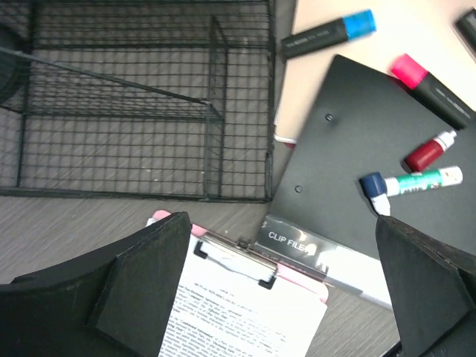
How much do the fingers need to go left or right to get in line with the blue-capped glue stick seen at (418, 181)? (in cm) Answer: Just about 14.2 cm right.
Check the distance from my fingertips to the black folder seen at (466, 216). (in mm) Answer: About 285 mm.
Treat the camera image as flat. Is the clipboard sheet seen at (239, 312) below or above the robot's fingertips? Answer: In the camera image, the clipboard sheet seen at (239, 312) is below the robot's fingertips.
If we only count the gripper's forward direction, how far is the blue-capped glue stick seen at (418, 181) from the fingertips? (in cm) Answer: The blue-capped glue stick seen at (418, 181): 13.3 cm.
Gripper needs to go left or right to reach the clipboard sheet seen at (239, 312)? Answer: Left, no doubt.
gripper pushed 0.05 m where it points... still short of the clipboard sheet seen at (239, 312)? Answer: Nope.
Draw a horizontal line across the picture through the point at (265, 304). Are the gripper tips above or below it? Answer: In the picture, the gripper tips are above the point at (265, 304).
